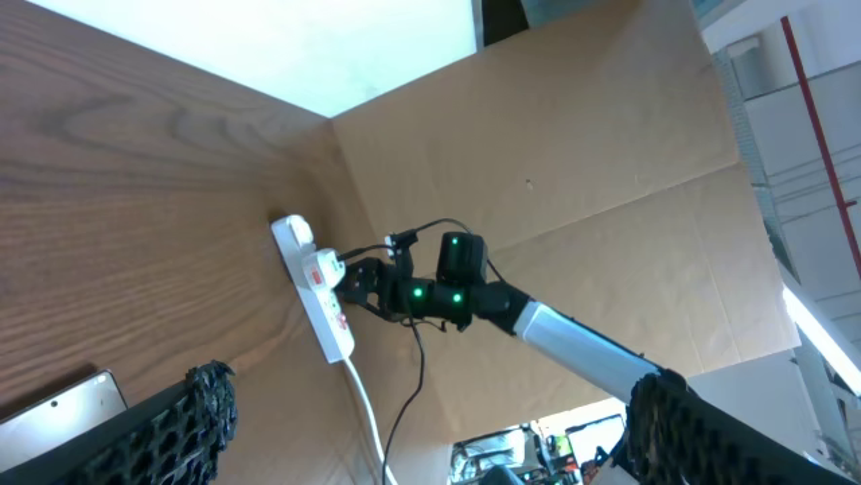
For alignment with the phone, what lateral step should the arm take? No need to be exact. left 214 mm
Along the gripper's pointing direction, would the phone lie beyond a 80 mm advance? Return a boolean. true
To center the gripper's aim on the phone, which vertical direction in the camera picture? down
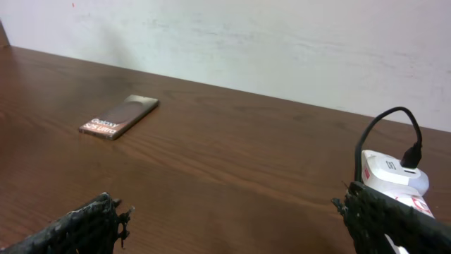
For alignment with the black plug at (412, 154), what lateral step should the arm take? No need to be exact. right 242 mm
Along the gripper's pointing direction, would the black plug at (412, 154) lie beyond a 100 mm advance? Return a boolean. true
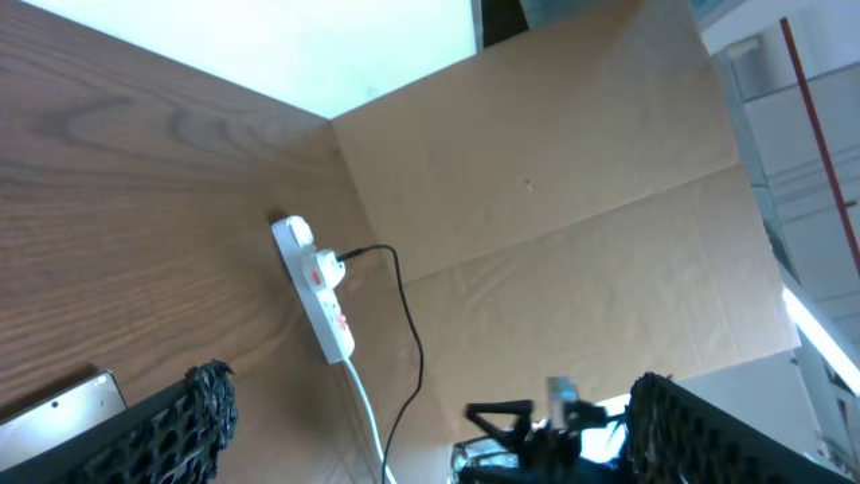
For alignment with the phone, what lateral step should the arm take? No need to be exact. left 216 mm
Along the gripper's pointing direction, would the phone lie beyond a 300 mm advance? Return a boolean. false
